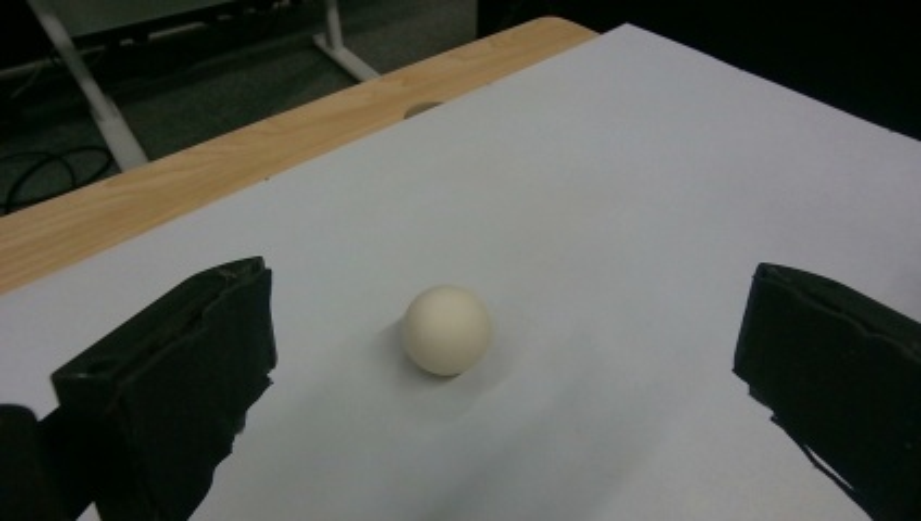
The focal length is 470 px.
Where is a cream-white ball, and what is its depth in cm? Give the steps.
Pixel: (446, 320)
Edges: (446, 285), (446, 374)
Span in pixels = 374 − 285 = 89 px
True span ≈ 3.8 cm
Distance = focal length × true span / span in pixels = 470 × 3.8 / 89 = 20.1 cm
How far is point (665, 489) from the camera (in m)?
0.19
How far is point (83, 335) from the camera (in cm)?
22.4
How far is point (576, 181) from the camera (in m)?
0.31
